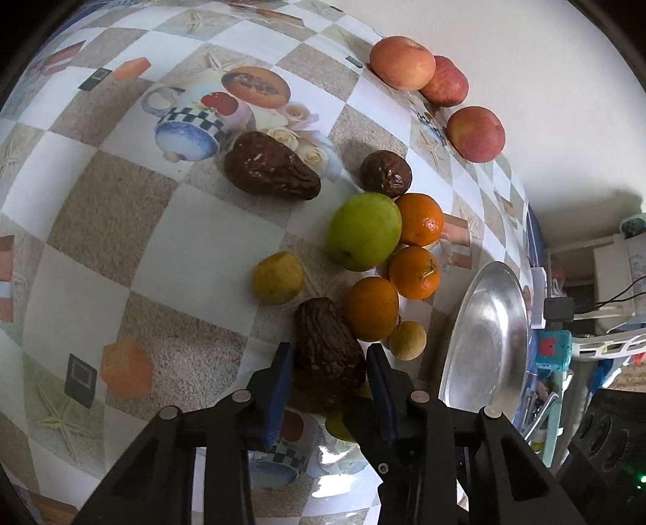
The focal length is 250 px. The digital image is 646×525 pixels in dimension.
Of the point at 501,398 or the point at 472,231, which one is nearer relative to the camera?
the point at 472,231

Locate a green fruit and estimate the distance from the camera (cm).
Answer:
(363, 231), 12.3 cm

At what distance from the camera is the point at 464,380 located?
0.712 ft

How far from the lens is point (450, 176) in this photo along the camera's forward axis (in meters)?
0.221

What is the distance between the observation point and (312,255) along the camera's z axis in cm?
14.4

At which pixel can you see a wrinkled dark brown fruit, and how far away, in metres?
(327, 355), 0.114 metres

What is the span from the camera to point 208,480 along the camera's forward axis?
0.040 m

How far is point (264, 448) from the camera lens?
0.062m

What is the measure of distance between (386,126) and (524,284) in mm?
326

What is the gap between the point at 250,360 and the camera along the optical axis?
0.121m

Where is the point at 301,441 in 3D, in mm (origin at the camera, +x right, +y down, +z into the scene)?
(-15, 95, 128)

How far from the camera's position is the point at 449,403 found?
0.202 m

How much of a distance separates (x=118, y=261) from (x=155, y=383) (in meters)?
0.063

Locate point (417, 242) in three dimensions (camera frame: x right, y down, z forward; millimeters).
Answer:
(62, -28, 161)

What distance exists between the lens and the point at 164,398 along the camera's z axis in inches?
3.73

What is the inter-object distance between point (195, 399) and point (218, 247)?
7.9 cm

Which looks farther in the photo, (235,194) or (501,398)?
(501,398)

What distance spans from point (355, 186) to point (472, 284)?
0.383ft

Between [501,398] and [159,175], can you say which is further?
[501,398]
